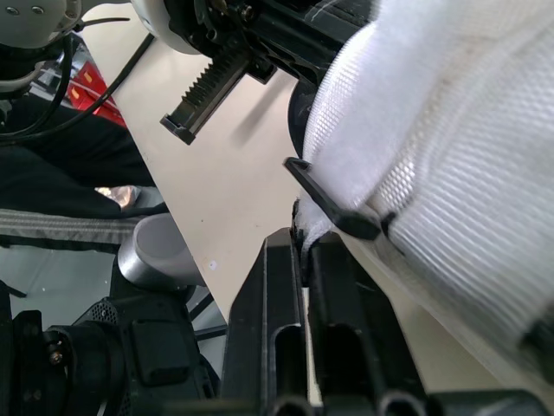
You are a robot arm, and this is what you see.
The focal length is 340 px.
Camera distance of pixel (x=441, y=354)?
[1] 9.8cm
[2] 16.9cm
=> [1]
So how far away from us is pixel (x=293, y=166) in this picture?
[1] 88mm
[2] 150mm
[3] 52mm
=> [1]
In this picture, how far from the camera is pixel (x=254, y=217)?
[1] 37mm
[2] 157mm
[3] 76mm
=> [2]
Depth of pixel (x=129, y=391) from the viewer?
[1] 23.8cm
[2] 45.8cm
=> [1]
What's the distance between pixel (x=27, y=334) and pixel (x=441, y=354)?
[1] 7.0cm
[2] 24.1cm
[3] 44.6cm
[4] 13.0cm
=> [2]
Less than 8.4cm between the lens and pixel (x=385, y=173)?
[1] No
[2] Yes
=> [2]
